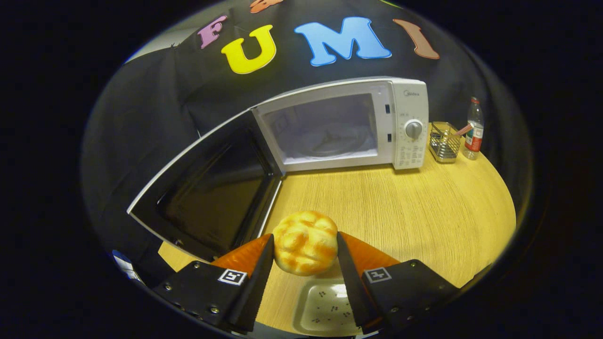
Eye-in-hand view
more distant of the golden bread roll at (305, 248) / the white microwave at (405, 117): the white microwave
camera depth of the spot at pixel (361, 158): 36.0 centimeters
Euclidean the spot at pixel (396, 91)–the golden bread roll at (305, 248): 30.5 centimeters
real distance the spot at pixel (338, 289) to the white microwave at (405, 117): 37.0 centimeters
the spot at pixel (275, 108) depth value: 31.0 centimeters
